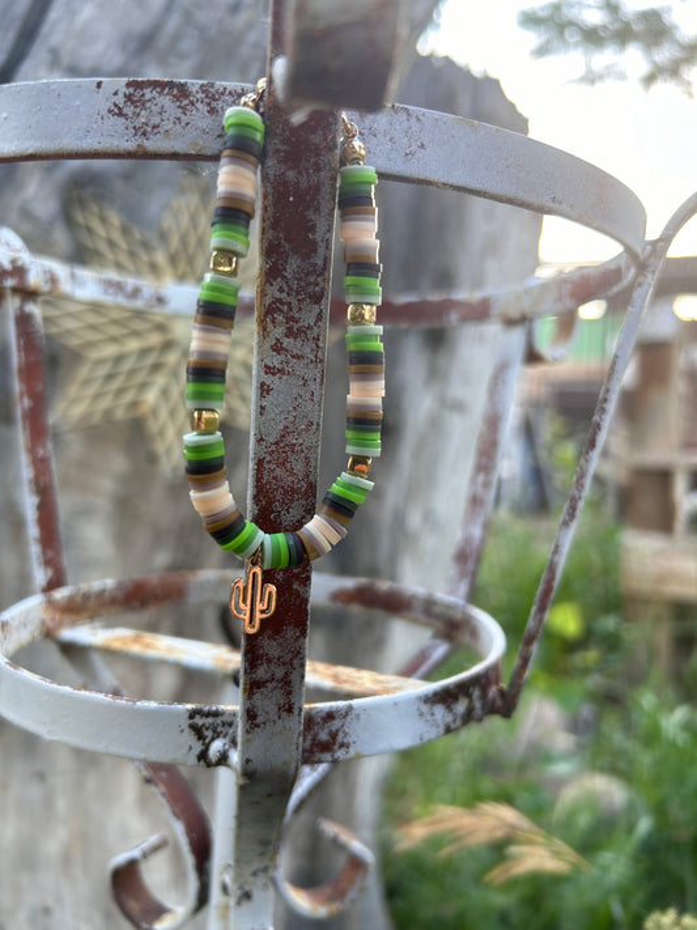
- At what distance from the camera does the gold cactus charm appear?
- 21.4 cm
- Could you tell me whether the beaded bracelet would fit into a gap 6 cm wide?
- yes
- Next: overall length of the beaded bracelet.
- 9.2 cm
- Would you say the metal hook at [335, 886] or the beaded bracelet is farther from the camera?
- the metal hook
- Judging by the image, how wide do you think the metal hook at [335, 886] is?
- 1.9 cm
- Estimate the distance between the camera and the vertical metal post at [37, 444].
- 28.8 cm
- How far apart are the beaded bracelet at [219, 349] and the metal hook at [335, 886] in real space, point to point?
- 14.8 cm
